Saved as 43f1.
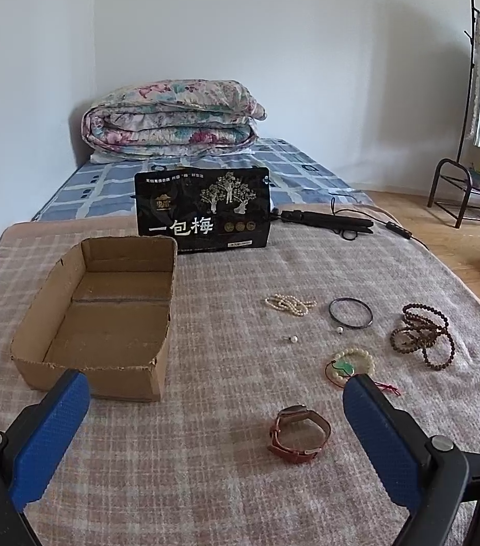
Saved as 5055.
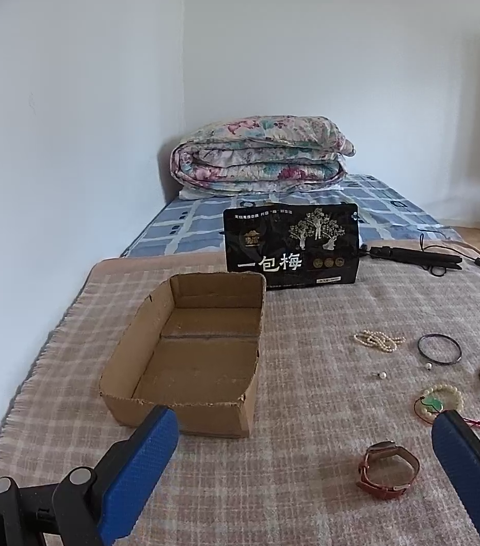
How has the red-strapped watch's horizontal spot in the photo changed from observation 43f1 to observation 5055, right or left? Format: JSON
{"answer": "right"}
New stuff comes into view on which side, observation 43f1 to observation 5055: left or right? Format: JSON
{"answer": "left"}
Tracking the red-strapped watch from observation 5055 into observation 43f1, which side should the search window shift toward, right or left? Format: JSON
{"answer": "left"}
